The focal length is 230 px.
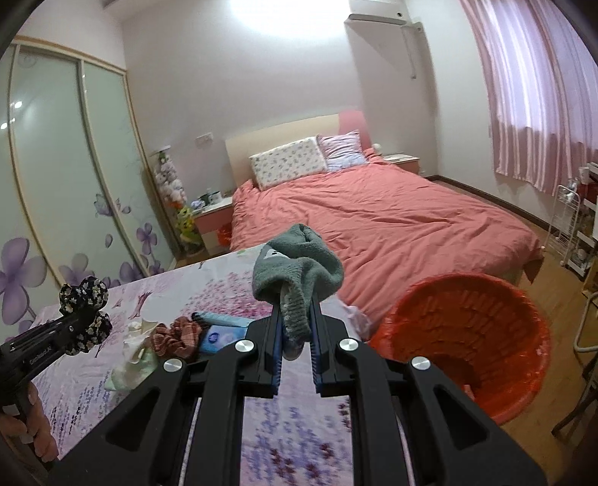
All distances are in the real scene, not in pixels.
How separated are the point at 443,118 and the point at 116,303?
3355 mm

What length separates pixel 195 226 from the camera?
214.9 cm

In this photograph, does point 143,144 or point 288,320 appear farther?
point 143,144

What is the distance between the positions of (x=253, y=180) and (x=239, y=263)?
1782 millimetres

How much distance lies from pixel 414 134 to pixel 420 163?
0.392 metres

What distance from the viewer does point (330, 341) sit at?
0.077 m

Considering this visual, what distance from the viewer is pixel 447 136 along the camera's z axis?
89.19 inches

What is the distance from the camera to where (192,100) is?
1.808 m

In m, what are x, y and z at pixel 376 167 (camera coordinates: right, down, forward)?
(0.699, -0.682, 1.938)

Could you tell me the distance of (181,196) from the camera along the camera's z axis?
2.029 meters

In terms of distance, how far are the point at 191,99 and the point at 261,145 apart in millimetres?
880

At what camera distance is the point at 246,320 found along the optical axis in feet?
1.104

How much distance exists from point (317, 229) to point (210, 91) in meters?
1.830

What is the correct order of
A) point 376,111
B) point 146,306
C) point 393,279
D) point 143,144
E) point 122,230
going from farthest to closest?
point 376,111, point 143,144, point 122,230, point 393,279, point 146,306

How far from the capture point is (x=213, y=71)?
1724 mm

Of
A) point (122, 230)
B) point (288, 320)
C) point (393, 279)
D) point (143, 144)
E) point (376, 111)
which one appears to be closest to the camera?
point (288, 320)

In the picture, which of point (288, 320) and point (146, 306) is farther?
point (146, 306)

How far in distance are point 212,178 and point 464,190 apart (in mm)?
2918

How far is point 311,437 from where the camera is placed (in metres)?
0.175

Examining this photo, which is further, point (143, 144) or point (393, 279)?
point (143, 144)

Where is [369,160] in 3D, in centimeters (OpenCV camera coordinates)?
(69.1, -80.5, 211.0)

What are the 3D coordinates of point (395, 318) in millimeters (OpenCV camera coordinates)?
(139, 108, 301)

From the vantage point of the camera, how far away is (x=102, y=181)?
1.195 m
